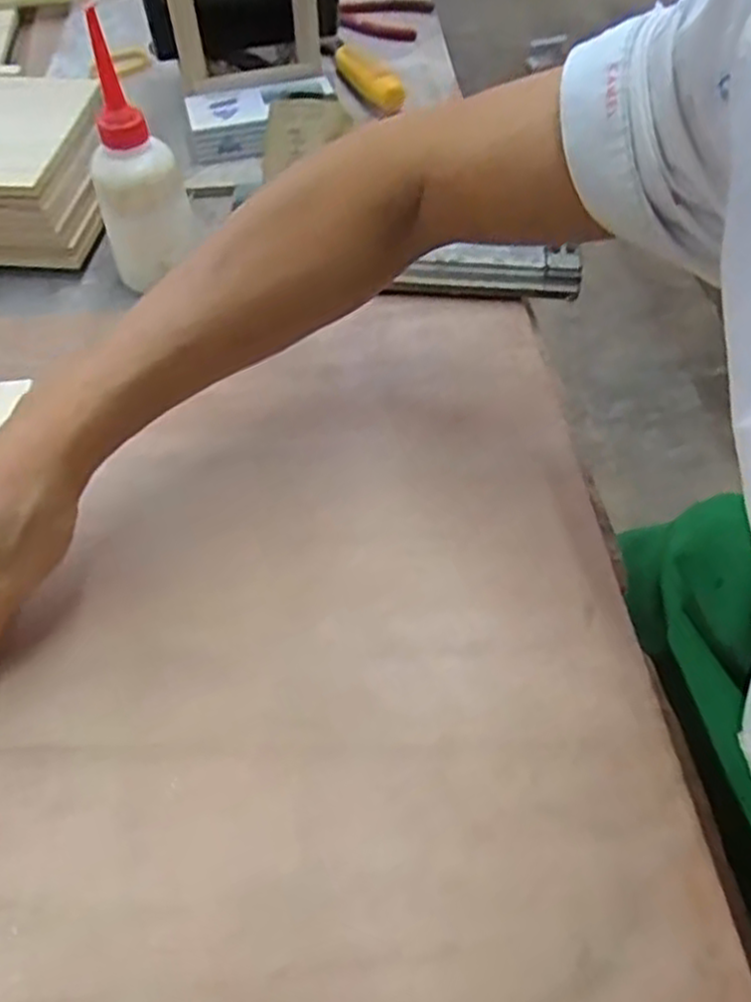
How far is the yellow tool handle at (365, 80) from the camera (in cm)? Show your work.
Edges: (335, 51), (403, 106)
Actual span ≈ 8.1 cm
Apparent span = √((403 − 335)² + (106 − 51)²) = 87 px
Focal length ≈ 760 px
Distance from the camera = focal length × actual span ÷ apparent span = 760 × 8.1 ÷ 87 = 70.8 cm
